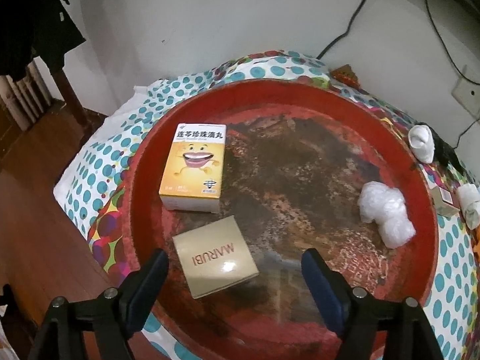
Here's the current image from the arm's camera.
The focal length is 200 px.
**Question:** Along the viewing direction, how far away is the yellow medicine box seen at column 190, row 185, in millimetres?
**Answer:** roughly 163 mm

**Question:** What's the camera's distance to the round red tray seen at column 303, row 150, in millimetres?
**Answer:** roughly 225 mm

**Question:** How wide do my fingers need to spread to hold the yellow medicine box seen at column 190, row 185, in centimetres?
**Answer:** roughly 5 cm

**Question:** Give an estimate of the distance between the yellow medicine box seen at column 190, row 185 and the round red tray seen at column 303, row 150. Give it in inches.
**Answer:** roughly 5 in

